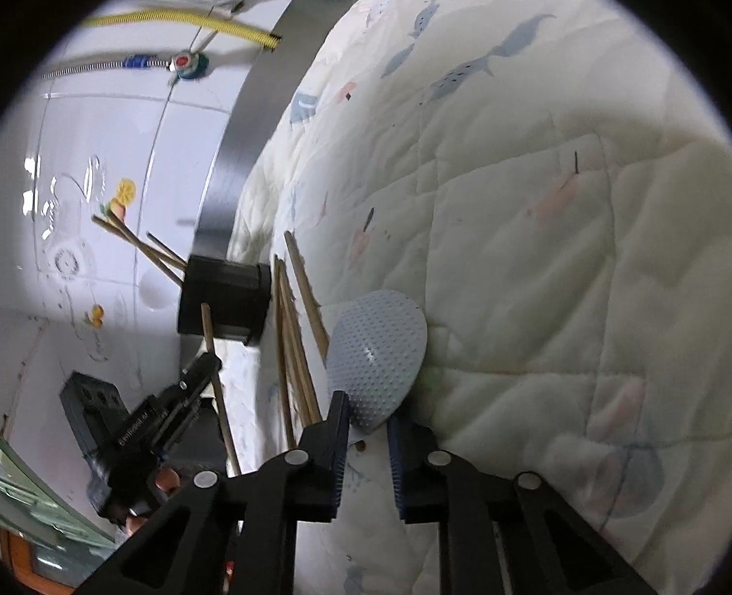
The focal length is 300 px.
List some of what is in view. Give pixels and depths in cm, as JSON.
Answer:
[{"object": "pale blue rice paddle", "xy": [376, 355], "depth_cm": 11.9}]

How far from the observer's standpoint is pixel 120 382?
0.527 meters

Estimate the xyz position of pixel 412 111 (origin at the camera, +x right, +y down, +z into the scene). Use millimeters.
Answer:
(27, -110, 149)

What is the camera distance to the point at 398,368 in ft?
0.360

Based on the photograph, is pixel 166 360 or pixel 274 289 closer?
pixel 274 289

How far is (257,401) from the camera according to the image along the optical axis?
1.078 feet

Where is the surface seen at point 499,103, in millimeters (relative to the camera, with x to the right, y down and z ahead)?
(56, -83, 96)

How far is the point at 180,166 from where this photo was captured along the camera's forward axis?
357 millimetres

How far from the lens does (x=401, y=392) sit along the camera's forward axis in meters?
0.105

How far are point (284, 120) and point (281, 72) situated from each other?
8.0cm

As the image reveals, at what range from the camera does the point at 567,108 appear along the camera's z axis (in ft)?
0.230

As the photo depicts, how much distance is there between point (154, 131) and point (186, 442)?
57.7 centimetres

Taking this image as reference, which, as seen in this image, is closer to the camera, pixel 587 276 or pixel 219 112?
pixel 587 276

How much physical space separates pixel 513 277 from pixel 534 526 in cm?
7.2

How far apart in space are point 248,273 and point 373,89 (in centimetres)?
25.5

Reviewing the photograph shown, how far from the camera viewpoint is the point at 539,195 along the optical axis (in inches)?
3.15

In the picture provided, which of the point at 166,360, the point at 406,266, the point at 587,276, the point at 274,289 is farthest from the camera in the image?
the point at 166,360

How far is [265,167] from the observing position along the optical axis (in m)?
0.370
